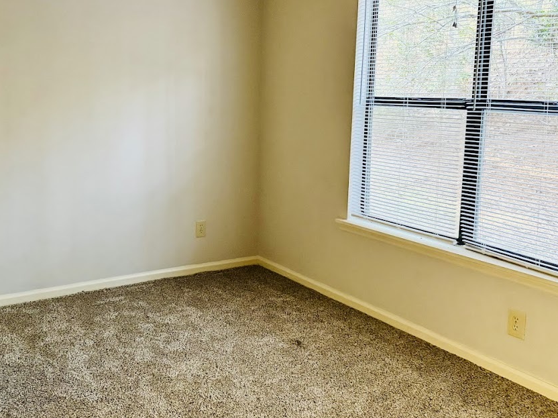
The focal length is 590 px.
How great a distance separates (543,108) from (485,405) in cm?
127

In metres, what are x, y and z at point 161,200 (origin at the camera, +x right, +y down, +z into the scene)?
(-0.80, -0.05, 3.93)

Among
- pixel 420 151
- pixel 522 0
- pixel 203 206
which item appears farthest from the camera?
pixel 203 206

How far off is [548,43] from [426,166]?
2.77 feet

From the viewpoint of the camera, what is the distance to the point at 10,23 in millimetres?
3156

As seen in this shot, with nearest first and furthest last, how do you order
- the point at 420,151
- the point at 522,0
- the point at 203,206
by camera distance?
the point at 522,0
the point at 420,151
the point at 203,206

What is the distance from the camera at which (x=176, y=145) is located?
12.9ft

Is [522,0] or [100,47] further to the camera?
[100,47]

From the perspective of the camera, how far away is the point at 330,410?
2.48 metres

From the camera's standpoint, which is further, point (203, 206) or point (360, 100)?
point (203, 206)

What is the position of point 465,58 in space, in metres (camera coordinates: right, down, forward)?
(0.89, -0.73, 2.89)

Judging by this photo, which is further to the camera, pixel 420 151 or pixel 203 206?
pixel 203 206

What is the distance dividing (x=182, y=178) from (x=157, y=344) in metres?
1.36

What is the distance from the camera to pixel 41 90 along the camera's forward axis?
3.33m

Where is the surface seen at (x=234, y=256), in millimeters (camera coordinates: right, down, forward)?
(-338, 352, 4369)

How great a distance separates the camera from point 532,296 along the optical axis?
2712mm

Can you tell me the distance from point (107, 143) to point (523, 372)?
259 cm

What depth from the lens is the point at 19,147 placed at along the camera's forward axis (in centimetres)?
331

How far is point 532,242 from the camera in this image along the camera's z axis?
8.93 feet

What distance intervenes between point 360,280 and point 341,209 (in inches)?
17.3

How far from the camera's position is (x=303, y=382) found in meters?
2.70

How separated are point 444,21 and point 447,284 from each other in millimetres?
1313

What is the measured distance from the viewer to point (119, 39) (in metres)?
3.56
